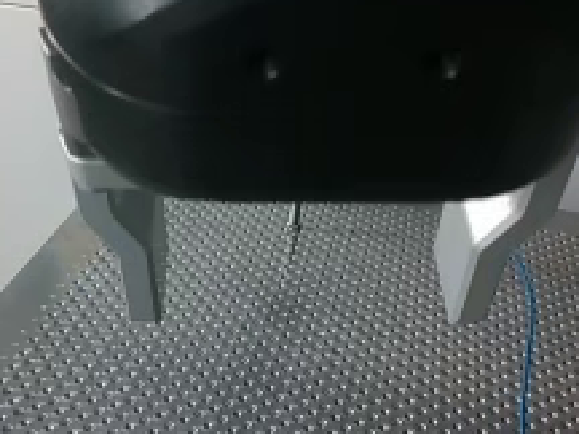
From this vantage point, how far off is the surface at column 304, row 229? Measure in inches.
37.4
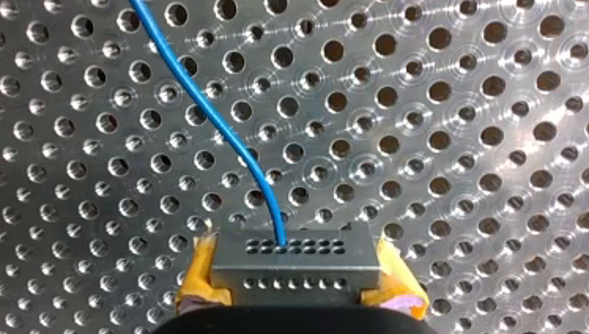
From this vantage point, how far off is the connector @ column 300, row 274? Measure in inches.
4.8
